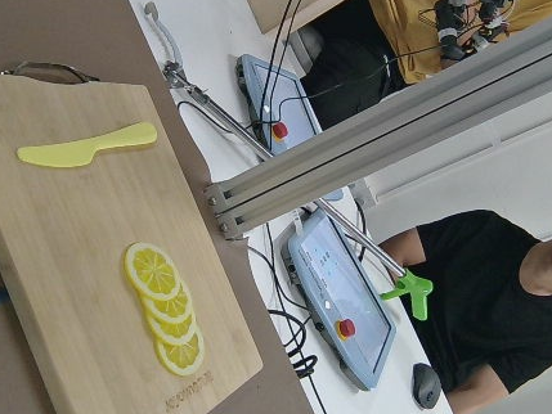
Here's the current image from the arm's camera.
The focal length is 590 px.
Let me know the depth of the point at x=516, y=63.
Options: 21 inches | 43 inches | 193 inches | 92 inches
Answer:
21 inches
Let me know the depth of the point at x=479, y=376.
Options: 288 inches | 131 inches | 633 inches | 60 inches
Answer:
60 inches
Let me know the depth of the point at x=357, y=354.
Options: 40 inches | 21 inches
Answer:
40 inches
Let me know the depth of the point at x=481, y=251.
Options: 153 inches | 39 inches | 61 inches | 97 inches
Answer:
61 inches
Let me know the depth of the point at x=519, y=265.
Options: 28 inches | 60 inches | 41 inches
Answer:
60 inches
Let me know the depth of the point at x=469, y=70.
Options: 73 inches | 21 inches | 32 inches | 48 inches
Answer:
21 inches
